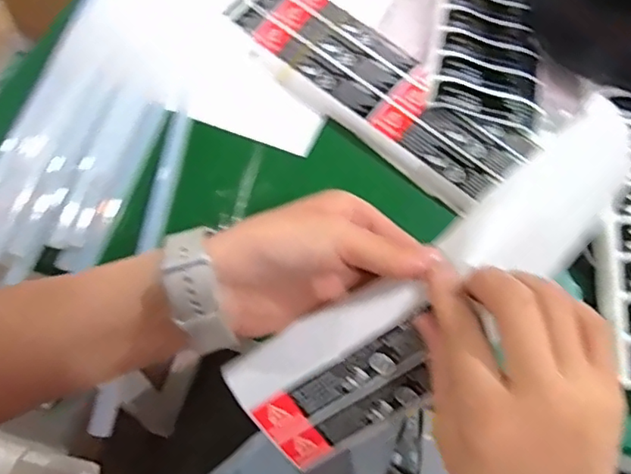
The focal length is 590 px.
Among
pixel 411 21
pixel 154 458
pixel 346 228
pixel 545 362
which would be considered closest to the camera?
pixel 545 362

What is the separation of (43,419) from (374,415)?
627 mm

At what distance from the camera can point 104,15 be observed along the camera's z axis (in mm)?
463

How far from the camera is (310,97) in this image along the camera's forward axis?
45.2 cm

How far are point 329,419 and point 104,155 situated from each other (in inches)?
9.66

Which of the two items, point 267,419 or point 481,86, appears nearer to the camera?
point 267,419

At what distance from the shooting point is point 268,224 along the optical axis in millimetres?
285

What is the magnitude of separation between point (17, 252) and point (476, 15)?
382 mm

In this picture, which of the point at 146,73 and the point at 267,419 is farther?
the point at 146,73

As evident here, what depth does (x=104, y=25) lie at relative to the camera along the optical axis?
1.502 ft

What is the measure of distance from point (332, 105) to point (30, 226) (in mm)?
224

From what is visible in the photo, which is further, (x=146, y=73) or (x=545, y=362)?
(x=146, y=73)

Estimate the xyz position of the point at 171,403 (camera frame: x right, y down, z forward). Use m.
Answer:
(-0.254, 0.294, 1.054)

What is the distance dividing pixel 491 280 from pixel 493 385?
0.147ft

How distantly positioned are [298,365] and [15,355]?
0.134m

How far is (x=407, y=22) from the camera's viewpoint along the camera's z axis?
19.58 inches

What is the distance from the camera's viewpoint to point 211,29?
0.491 m

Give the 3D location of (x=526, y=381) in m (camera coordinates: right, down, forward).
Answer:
(0.083, 0.056, 0.227)

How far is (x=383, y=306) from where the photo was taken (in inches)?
11.68

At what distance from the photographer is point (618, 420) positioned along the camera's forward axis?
24.0 centimetres

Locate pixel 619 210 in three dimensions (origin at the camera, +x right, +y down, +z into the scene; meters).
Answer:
(0.203, -0.018, 0.384)

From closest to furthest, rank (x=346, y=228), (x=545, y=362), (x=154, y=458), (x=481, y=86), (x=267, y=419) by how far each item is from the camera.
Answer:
(x=545, y=362) < (x=346, y=228) < (x=267, y=419) < (x=481, y=86) < (x=154, y=458)

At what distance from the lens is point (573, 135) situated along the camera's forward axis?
28.8 centimetres
